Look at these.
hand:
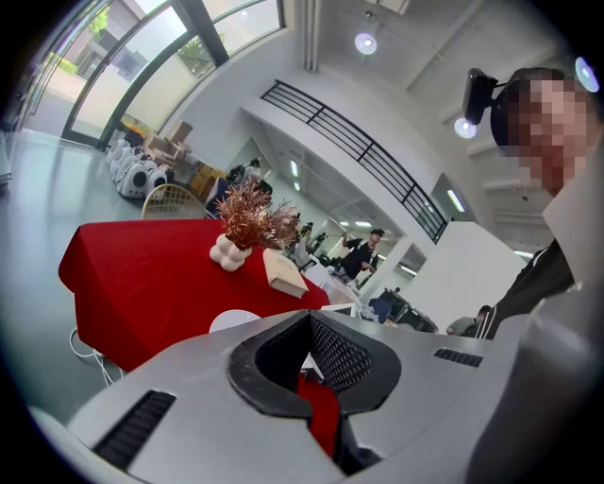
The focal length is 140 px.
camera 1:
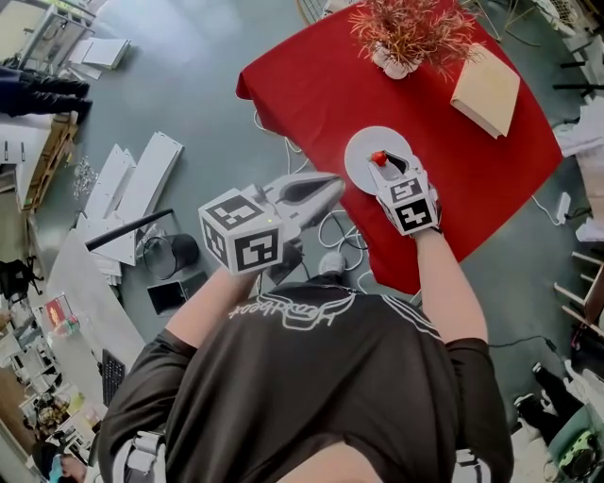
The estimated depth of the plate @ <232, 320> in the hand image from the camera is 0.24 m.
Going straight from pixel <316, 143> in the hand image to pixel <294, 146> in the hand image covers 1.01 m.
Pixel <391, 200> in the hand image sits 2.98 m from the camera.
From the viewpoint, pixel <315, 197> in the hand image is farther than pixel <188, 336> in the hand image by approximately 5.58 m.
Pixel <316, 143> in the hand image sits 2.84 m from the camera.
